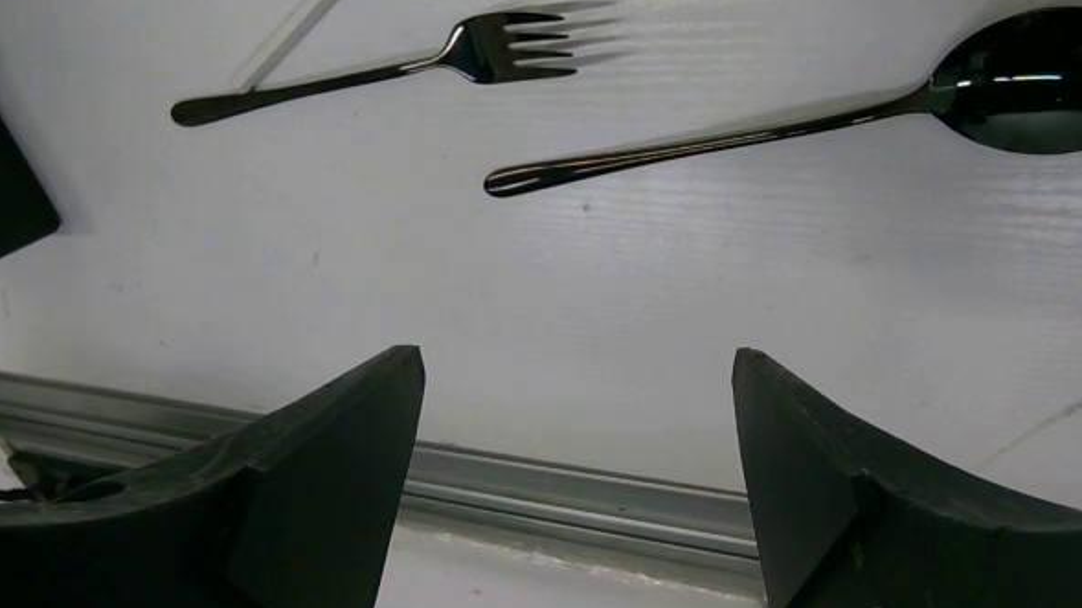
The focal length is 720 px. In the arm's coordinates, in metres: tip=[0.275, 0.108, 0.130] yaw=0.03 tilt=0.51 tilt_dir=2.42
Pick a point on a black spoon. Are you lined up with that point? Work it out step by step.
Black spoon: pixel (1053, 79)
Going straight down, the gripper lands at: (718, 166)
Gap right in the image ≈ 0.086 m
Gap up in the image ≈ 0.042 m
Image right, in the arm's axes = (cos(yaw), sin(yaw)) = (cos(0.03), sin(0.03)) = (1.000, 0.030)
Image up, in the arm's axes = (-sin(yaw), cos(yaw)) = (-0.030, 1.000)
Move = gap right * image right + gap up * image up = 0.086 * (1.000, 0.030) + 0.042 * (-0.030, 1.000) = (0.085, 0.045) m
New position = tip + move = (0.275, 0.108) + (0.085, 0.045) = (0.360, 0.153) m
Length of the move = sqrt(0.085^2 + 0.045^2) = 0.096 m
Lined up (within 0.02 m)? 0.096 >= 0.02, so no
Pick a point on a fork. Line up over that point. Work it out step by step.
Fork: pixel (489, 52)
Going straight down, the gripper lands at: (718, 166)
Gap right in the image ≈ -0.081 m
Gap up in the image ≈ 0.031 m
Image right, in the arm's axes = (cos(yaw), sin(yaw)) = (cos(0.03), sin(0.03)) = (1.000, 0.030)
Image up, in the arm's axes = (-sin(yaw), cos(yaw)) = (-0.030, 1.000)
Move = gap right * image right + gap up * image up = -0.081 * (1.000, 0.030) + 0.031 * (-0.030, 1.000) = (-0.082, 0.029) m
New position = tip + move = (0.275, 0.108) + (-0.082, 0.029) = (0.193, 0.137) m
Length of the move = sqrt((-0.082)^2 + 0.029^2) = 0.087 m
Lined up before the move (within 0.02 m)? 0.087 >= 0.02, so no
